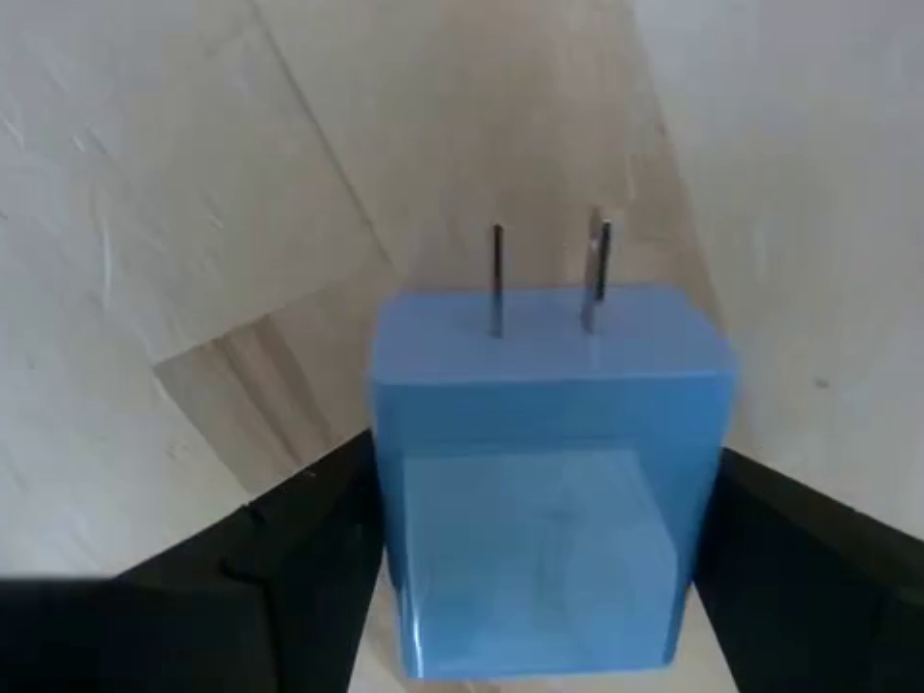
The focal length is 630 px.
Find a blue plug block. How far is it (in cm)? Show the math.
Location: (553, 424)
Endpoints: (382, 488), (715, 476)
Span in pixels = sqrt((715 - 382)**2 + (488 - 476)**2) = 333 px
Physical span ~ 4.4 cm
Distance = focal length * physical span / span in pixels = 630 * 4.4 / 333 = 8.3 cm
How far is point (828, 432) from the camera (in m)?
0.110
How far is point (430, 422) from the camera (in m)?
0.077
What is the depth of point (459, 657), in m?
0.094
